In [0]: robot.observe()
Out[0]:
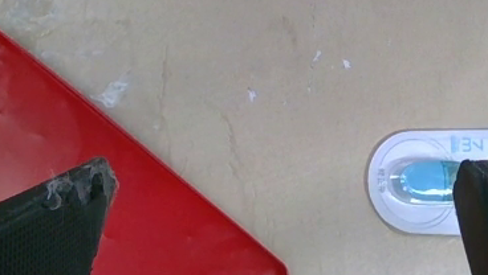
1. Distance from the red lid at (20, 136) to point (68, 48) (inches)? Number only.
2.4
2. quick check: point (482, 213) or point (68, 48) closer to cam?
point (482, 213)
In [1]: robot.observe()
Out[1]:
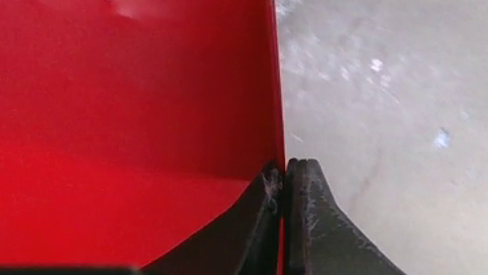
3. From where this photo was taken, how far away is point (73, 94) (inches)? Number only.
6.6
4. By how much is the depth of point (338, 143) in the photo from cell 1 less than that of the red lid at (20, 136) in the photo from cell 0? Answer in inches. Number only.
6.2
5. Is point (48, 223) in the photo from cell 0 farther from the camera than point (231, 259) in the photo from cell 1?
yep
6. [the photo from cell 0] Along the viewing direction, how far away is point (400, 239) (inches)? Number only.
15.1
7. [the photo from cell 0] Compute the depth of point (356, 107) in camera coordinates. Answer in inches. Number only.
15.4
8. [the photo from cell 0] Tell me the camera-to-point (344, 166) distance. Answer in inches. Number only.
15.1
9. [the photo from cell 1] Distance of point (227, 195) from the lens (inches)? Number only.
7.1
